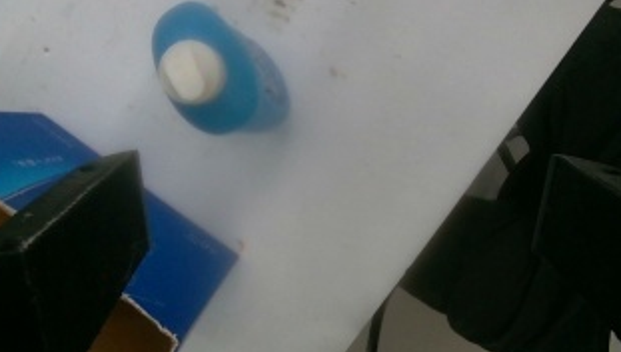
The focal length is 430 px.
camera-nearest of the spot at pixel [8, 125] and the spot at pixel [310, 307] = The spot at pixel [8, 125]
point-to-point distance the spot at pixel [318, 343]–the spot at pixel [234, 187] = 175 mm
the spot at pixel [346, 347] distance from lens = 433 mm
the spot at pixel [496, 247] distance from viewpoint = 521 mm
lens-to-spot at pixel [318, 343] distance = 435 mm
